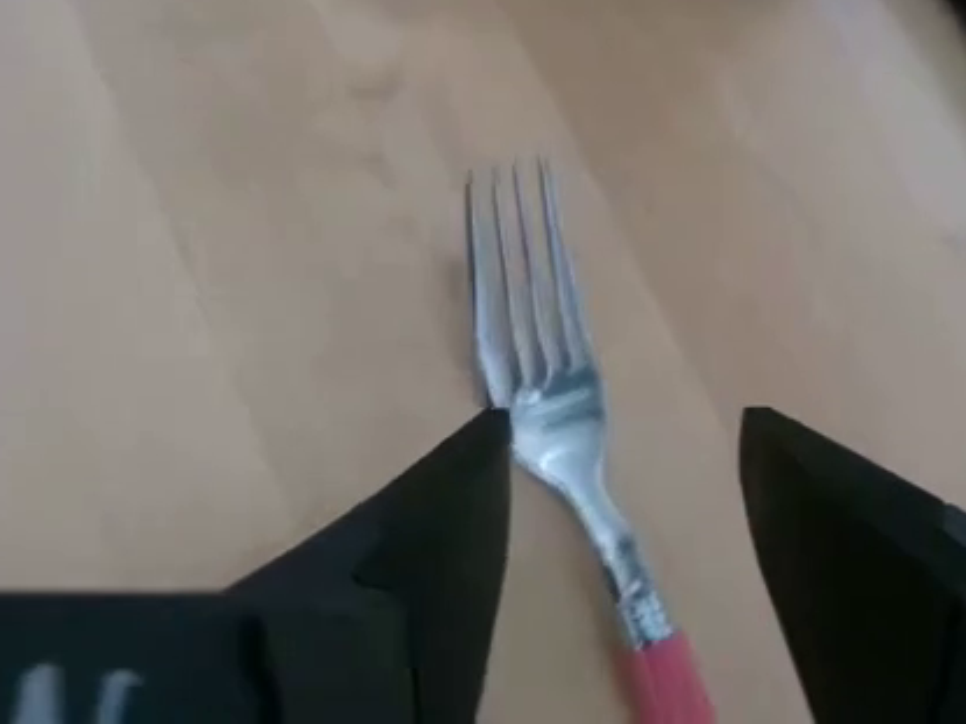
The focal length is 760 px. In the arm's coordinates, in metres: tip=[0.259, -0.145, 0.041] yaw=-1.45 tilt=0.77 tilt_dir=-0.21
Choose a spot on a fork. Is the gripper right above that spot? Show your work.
Fork: pixel (552, 417)
Going straight down, the gripper lands at: (526, 480)
Offset right in the picture: about 0.006 m
Offset up in the picture: about 0.013 m
Picture right, in the arm's axes = (cos(yaw), sin(yaw)) = (cos(-1.45), sin(-1.45)) = (0.121, -0.993)
Picture up, in the arm's axes = (-sin(yaw), cos(yaw)) = (0.993, 0.121)
Move = offset right * picture right + offset up * picture up = 0.006 * (0.121, -0.993) + 0.013 * (0.993, 0.121) = (0.014, -0.004) m
New position = tip + move = (0.259, -0.145) + (0.014, -0.004) = (0.273, -0.149) m
Length of the move = sqrt(0.014^2 + (-0.004)^2) = 0.015 m
Lined up (within 0.02 m)? 0.015 < 0.02, so yes
